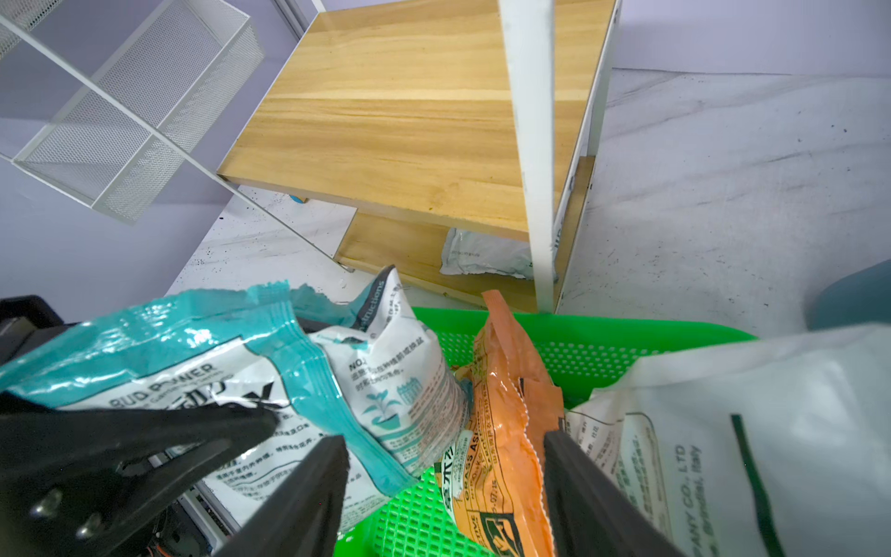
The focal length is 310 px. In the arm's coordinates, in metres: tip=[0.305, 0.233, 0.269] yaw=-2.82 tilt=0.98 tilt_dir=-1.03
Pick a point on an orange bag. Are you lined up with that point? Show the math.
Orange bag: at (506, 433)
Going straight down, the gripper lands at: (494, 449)
Error right in the picture ≈ 0.007 m
Error up in the picture ≈ 0.008 m
Picture right, in the arm's axes = (cos(yaw), sin(yaw)) = (cos(-2.82), sin(-2.82)) = (-0.949, -0.316)
Picture up, in the arm's axes = (-sin(yaw), cos(yaw)) = (0.316, -0.949)
Move = error right × picture right + error up × picture up = 0.007 × (-0.949, -0.316) + 0.008 × (0.316, -0.949) = (-0.004, -0.010) m
Target = tip + move = (0.305, 0.233) + (-0.004, -0.010) = (0.301, 0.223) m
Distance to move = √((-0.004)² + (-0.010)²) = 0.011 m
Lined up (within 0.02 m)? 0.011 < 0.02, so yes
